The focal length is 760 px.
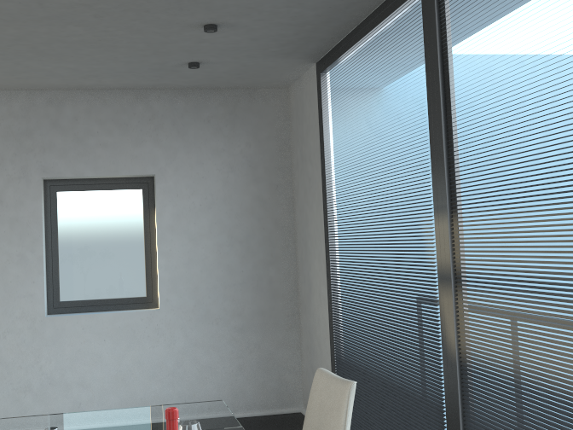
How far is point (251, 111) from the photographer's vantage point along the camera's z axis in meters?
6.32

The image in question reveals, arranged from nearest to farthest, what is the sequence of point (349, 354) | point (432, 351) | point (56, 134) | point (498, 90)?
1. point (498, 90)
2. point (432, 351)
3. point (349, 354)
4. point (56, 134)

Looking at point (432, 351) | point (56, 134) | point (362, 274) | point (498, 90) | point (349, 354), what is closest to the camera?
point (498, 90)

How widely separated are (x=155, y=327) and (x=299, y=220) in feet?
4.75

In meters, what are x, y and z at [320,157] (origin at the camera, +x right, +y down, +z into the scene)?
(0.24, -0.42, 5.52)

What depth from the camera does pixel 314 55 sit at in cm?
531

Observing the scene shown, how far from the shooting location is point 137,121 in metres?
6.11

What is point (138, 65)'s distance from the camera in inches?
209

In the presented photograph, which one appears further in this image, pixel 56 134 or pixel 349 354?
pixel 56 134

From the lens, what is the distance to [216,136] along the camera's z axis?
6.25 metres

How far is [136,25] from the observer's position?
433 cm

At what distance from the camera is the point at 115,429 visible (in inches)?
111

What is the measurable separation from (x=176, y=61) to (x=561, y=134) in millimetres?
3223

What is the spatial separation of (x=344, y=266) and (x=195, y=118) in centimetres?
198

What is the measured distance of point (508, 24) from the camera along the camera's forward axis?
2958 millimetres

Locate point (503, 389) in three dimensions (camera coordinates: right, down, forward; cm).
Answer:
(86, 70, 308)

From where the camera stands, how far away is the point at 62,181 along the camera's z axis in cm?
615

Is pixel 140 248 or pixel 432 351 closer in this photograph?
pixel 432 351

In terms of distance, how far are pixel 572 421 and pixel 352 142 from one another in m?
2.55

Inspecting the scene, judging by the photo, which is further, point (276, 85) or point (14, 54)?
point (276, 85)

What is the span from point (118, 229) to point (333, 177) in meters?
2.03

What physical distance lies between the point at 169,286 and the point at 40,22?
8.47 ft

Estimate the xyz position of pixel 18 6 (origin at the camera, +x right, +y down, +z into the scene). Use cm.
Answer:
(-141, -109, 388)
